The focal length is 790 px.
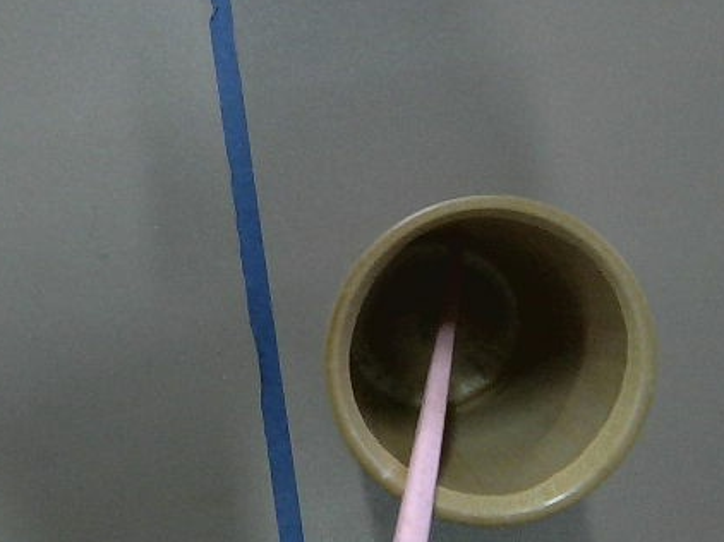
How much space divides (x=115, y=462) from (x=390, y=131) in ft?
0.583

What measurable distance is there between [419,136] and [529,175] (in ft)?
0.155

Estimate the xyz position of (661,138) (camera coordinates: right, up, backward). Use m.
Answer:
(0.120, 0.054, -0.328)

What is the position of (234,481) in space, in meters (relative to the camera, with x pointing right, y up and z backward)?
(-0.053, -0.087, -0.326)

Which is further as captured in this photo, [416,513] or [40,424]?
[40,424]

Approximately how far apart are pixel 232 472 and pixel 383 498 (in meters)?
0.063

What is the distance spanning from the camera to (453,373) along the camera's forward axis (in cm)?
31.5

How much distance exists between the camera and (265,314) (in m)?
0.326

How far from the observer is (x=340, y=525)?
1.073ft

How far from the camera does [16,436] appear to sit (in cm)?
32.4

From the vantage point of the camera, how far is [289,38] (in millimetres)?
324

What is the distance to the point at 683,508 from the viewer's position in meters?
0.330

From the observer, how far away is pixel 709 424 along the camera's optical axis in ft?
1.082

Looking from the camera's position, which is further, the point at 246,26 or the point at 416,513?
the point at 246,26

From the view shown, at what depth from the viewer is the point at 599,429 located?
0.215 metres

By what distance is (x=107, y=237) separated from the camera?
0.323 m

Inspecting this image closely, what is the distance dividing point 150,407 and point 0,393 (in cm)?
6.3

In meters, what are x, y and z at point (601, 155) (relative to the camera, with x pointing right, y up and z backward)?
(0.096, 0.047, -0.327)

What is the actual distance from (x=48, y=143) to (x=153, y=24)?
0.216 ft

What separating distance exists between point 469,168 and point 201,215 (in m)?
0.111
